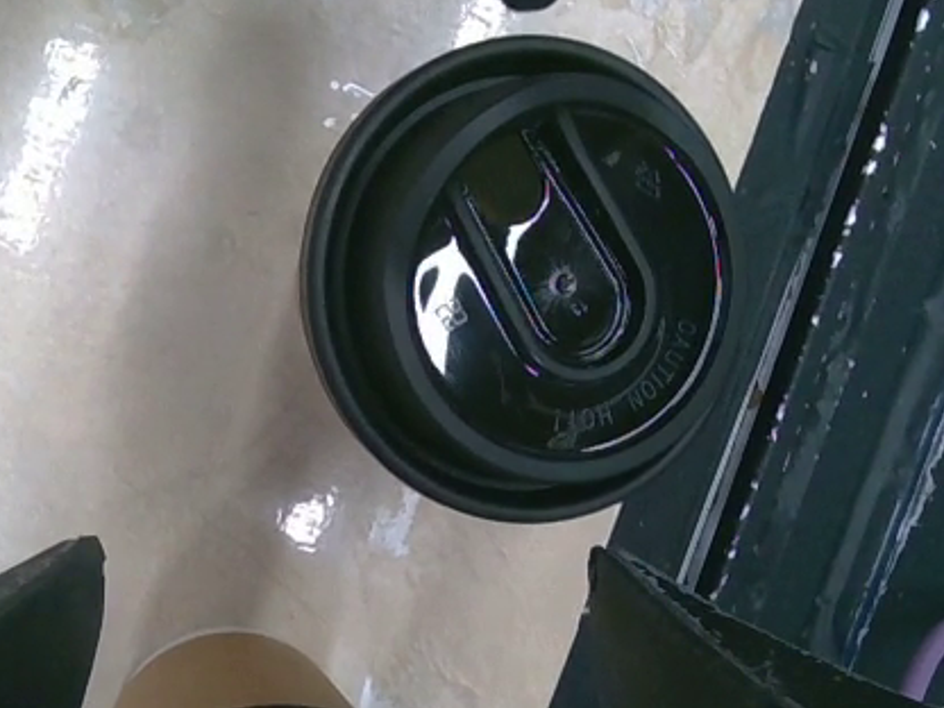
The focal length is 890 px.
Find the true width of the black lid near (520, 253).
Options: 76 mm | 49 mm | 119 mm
76 mm

